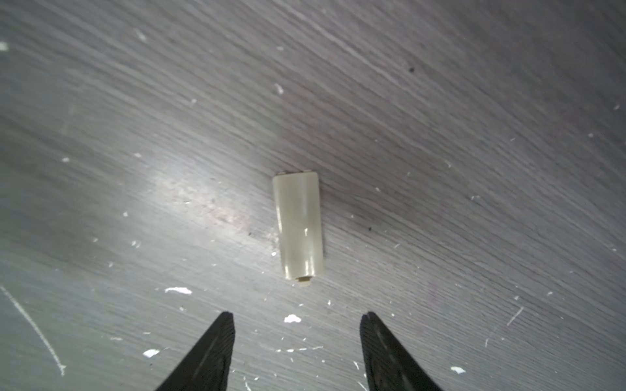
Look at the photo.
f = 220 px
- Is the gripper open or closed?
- The gripper is open.
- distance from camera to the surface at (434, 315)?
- 15.0 centimeters.
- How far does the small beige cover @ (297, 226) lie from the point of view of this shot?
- 12.5 centimeters.
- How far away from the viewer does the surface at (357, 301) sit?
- 14.4 centimeters.
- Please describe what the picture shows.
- The picture shows a small, pale beige cylindrical object lying on a worn grey surface with white scuffs and scratches, with two dark ridged gripper fingers visible at the bottom edge.
